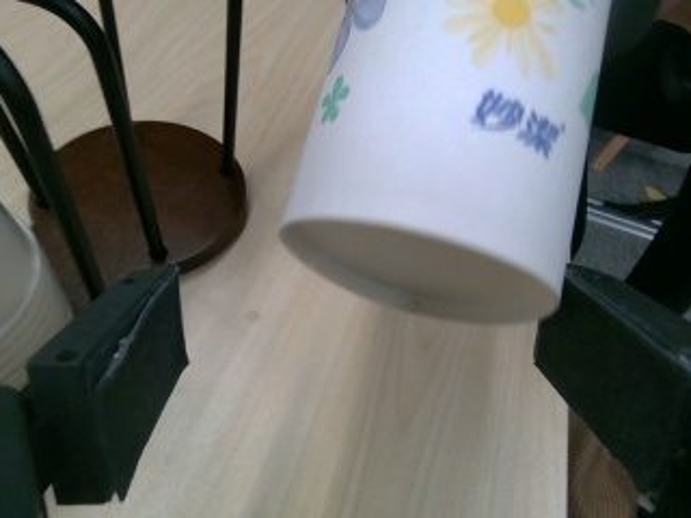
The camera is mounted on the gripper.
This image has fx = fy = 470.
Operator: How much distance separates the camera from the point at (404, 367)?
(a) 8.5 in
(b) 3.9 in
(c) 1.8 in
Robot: a
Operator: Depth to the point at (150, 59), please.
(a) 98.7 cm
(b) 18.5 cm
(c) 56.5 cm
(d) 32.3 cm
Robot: d
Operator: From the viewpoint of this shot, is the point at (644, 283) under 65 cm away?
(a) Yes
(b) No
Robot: a
